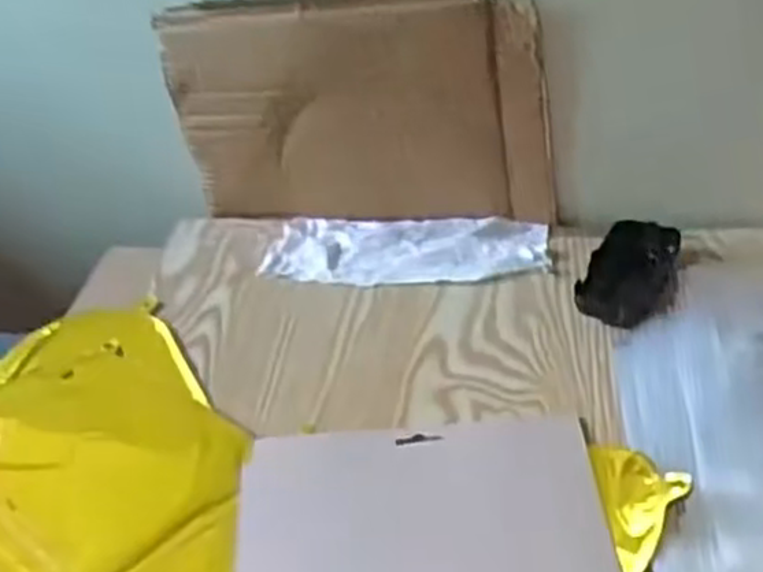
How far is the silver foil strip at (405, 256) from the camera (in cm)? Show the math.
Opposite edges: (266, 251), (550, 251)
Physical size ~ 21.5 cm
Size in the image = 550 - 266 = 284 px
Focal length ~ 960 px
Distance = focal length * physical size / size in the image = 960 * 21.5 / 284 = 72.7 cm
